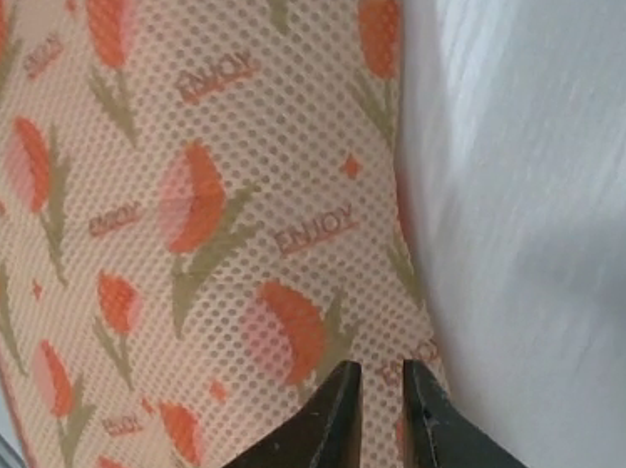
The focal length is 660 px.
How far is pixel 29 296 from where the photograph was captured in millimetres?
234

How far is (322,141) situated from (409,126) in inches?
1.14

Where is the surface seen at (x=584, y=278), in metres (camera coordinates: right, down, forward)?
(0.069, 0.011, 0.159)

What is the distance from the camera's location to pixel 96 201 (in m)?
0.199

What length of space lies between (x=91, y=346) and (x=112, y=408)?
2.2 centimetres

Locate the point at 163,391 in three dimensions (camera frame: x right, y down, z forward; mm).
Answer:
(-44, 47, 199)

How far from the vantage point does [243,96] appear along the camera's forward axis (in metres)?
0.170

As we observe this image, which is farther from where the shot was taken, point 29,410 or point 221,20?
point 29,410

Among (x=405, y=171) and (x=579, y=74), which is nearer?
(x=579, y=74)

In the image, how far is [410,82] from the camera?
0.183 m

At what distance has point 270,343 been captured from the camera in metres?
0.177

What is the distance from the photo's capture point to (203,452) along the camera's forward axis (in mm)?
195

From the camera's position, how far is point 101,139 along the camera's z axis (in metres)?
0.192

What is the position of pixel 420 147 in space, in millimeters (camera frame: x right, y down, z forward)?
(31, -24, 185)

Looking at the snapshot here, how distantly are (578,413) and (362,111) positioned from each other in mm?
100

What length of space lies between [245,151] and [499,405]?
0.101m

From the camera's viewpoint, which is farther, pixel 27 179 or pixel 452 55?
pixel 27 179

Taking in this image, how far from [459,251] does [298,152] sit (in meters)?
0.053

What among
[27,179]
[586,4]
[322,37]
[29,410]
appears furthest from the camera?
[29,410]

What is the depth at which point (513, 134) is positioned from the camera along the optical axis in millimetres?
165

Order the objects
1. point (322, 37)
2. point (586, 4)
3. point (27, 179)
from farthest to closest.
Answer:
point (27, 179)
point (322, 37)
point (586, 4)

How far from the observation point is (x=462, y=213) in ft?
0.589

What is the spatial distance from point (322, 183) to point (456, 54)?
0.159ft
